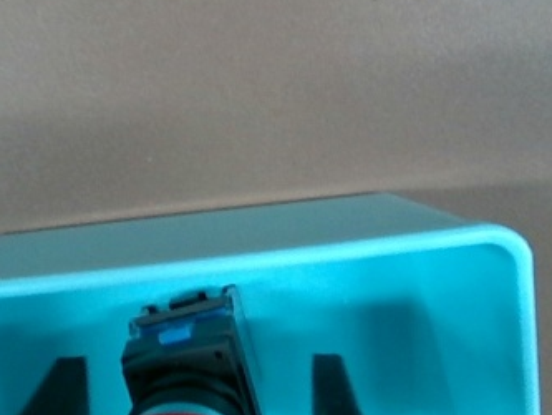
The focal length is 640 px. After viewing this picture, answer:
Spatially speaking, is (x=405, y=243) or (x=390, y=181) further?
(x=390, y=181)

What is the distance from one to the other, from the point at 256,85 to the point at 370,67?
0.109 ft

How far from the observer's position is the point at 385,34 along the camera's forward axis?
0.593 ft

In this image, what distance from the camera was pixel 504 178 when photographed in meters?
0.192

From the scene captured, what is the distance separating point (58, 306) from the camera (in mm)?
191

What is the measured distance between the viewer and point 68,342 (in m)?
0.194

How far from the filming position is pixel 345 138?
0.612ft

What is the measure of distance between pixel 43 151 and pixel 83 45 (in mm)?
33

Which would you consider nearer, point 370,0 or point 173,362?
point 173,362

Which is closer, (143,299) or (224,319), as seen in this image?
(224,319)

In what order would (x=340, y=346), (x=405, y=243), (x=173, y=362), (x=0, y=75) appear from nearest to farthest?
1. (x=405, y=243)
2. (x=173, y=362)
3. (x=0, y=75)
4. (x=340, y=346)

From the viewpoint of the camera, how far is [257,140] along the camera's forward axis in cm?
18.5

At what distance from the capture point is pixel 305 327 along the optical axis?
0.644 ft

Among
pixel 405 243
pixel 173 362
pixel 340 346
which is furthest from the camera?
pixel 340 346

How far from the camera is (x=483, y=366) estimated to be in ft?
0.489

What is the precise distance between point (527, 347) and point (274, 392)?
9.2 centimetres

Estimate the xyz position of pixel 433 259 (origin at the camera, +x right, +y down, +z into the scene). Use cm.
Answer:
(4.2, 1.4, 17.8)

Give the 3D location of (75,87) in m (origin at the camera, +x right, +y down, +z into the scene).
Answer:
(-0.058, -0.034, 0.179)

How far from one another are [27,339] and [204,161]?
0.076 meters

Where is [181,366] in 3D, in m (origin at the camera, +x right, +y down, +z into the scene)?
(-0.022, 0.036, 0.152)

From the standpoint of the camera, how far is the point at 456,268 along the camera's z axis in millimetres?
159

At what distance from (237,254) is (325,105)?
74mm

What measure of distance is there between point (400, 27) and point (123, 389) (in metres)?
0.135
